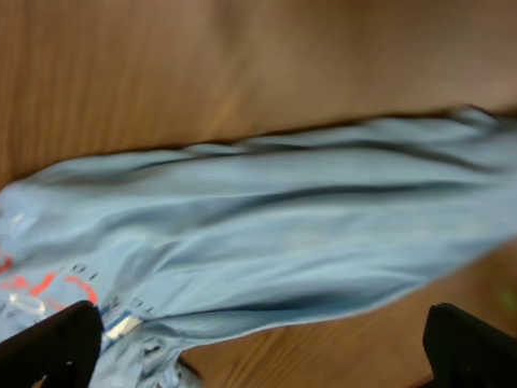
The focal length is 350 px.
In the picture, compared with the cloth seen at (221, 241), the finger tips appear lower.
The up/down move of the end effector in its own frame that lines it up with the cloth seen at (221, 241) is 8.8 centimeters down.
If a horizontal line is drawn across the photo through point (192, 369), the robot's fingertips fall above it.
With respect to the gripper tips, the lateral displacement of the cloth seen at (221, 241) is 3.6 centimeters to the left.
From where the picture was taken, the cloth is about 29.2 centimeters away.
